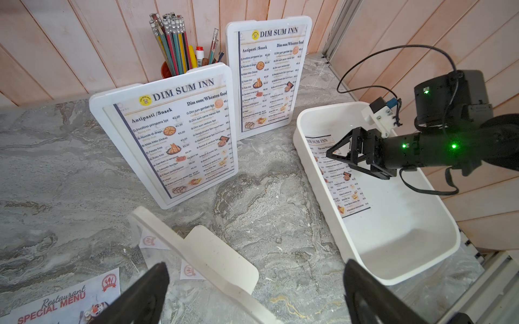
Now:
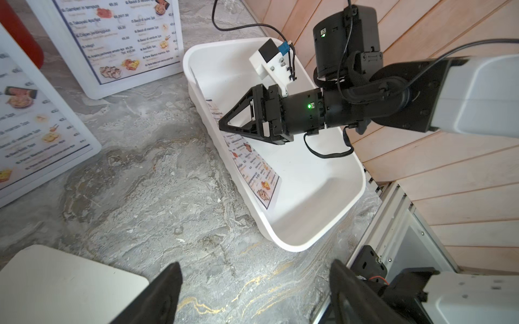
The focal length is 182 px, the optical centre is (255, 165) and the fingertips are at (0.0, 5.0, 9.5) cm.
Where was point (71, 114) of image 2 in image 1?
[235, 150]
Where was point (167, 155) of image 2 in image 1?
[274, 183]
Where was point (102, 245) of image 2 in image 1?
[232, 236]
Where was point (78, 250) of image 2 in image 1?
[219, 235]
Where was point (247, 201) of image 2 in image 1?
[336, 230]
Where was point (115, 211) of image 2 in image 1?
[241, 215]
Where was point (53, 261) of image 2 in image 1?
[208, 238]
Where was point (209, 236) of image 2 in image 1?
[300, 251]
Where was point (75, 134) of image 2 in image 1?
[231, 162]
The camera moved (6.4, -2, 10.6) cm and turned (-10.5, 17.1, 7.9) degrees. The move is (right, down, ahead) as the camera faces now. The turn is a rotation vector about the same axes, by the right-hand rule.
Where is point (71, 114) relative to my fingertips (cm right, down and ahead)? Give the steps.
Match in image 1: (235, 150)
Lens distortion: small
Corrected for the turn = (235, 150) rotated by (10.5, -17.1, -7.9) degrees = (170, 120)
Parallax in x = 170 − 71 = 99 px
Pixels from centre = 170 − 255 = -85 px
Depth = (focal length × move right − pixels from centre × move ahead) ÷ parallax = (182 × 6.4 − (-85) × 10.6) ÷ 99 = (1164.8 − (-901)) ÷ 99 = 2065.8 ÷ 99 = 20.9 cm
Right of the camera ≈ -21.1 cm
Down from the camera ≈ -5.6 cm
From the fingertips = (right, down, depth) − fingertips = (-21.1, -5.6, 20.9) − (0.0, 5.0, 9.5) = (-21.1, -10.6, 11.4) cm
Between the fingers? no
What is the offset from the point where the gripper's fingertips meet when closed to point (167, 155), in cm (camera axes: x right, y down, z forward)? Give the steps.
Match in image 1: (274, 183)
Lens distortion: small
Corrected for the turn = (274, 183) rotated by (10.5, -17.1, -7.9) degrees = (219, 150)
Parallax in x = 219 − 167 = 52 px
Pixels from centre = 219 − 255 = -36 px
Depth = (focal length × move right − pixels from centre × move ahead) ÷ parallax = (182 × 6.4 − (-36) × 10.6) ÷ 52 = (1164.8 − (-381.6)) ÷ 52 = 1546.4 ÷ 52 = 29.7 cm
Right of the camera ≈ -14.2 cm
Down from the camera ≈ -1.5 cm
From the fingertips = (right, down, depth) − fingertips = (-14.2, -1.5, 29.7) − (0.0, 5.0, 9.5) = (-14.2, -6.5, 20.2) cm
Between the fingers? no
